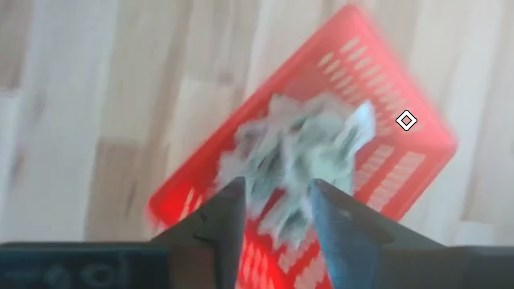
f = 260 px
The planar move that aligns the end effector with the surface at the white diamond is nine centimetres to the right and one centimetre up.
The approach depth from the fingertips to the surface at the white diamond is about seven centimetres.
